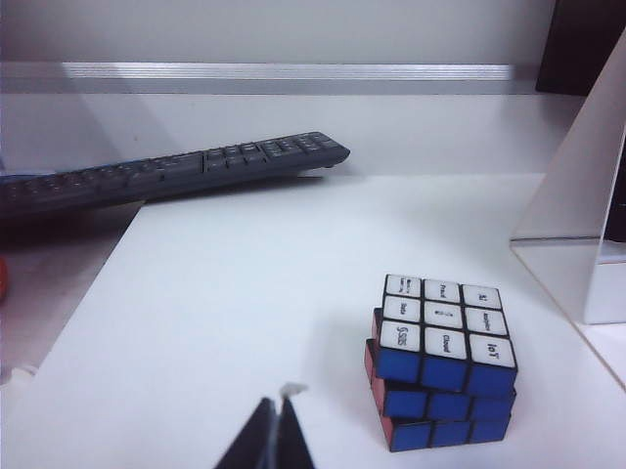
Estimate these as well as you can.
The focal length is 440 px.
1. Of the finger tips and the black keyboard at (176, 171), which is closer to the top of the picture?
The black keyboard at (176, 171) is nearer the top of the picture than the finger tips.
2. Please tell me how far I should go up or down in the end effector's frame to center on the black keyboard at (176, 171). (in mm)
The TCP, moving up or down in the tool frame to center on the black keyboard at (176, 171), needs to go 80 millimetres down.
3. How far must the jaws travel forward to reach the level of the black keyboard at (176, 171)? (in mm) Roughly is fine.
Along where the gripper points, the separation between its tips and the black keyboard at (176, 171) is 355 millimetres.
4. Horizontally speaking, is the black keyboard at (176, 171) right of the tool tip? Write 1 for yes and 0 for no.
0
